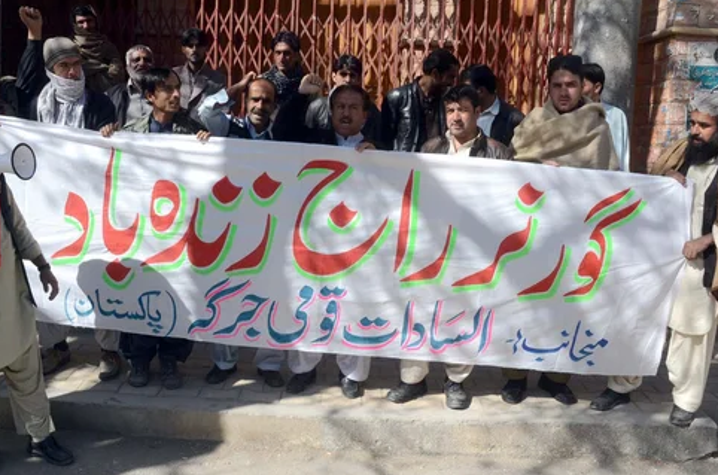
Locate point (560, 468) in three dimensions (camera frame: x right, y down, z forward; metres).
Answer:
(1.00, 1.14, 3.96)

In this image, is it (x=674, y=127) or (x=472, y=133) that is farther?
(x=674, y=127)

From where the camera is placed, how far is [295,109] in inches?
197

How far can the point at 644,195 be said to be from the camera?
4.03 meters

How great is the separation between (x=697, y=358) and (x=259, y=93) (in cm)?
270

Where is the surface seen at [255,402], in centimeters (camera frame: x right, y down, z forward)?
(-54, 87, 421)

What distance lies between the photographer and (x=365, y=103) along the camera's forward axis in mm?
4487

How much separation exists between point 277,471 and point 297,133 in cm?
201

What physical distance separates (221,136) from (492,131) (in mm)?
1682

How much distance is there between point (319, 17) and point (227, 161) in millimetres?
4230

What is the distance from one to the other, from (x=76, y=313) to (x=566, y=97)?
9.43 ft

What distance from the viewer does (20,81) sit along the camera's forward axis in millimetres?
4988

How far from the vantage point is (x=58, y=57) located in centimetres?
449

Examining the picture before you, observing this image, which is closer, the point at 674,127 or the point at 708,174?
the point at 708,174

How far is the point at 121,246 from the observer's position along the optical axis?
14.0 ft

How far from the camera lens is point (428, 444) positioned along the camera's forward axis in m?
4.06

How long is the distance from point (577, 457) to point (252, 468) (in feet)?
5.35

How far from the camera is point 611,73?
5.98m

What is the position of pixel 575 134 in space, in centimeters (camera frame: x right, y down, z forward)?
(115, -54, 425)

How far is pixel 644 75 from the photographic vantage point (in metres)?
6.28
